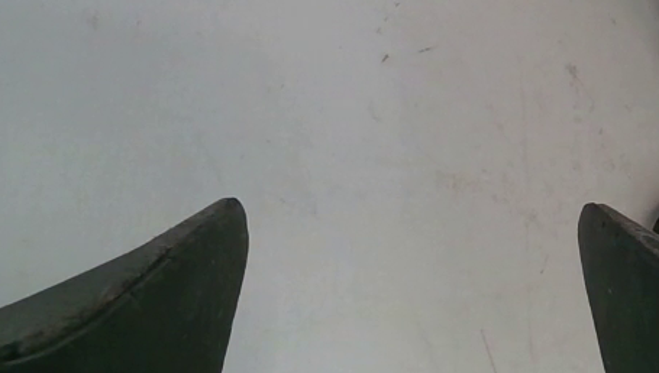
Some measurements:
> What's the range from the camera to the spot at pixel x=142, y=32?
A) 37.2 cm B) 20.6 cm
A
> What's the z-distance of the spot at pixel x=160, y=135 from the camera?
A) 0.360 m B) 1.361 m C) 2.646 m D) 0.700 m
A
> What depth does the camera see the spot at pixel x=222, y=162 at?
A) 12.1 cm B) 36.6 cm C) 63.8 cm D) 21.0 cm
B
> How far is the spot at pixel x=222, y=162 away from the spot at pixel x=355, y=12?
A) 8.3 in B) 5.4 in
B
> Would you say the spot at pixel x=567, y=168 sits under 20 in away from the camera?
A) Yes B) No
A
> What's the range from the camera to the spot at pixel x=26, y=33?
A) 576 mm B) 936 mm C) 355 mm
C
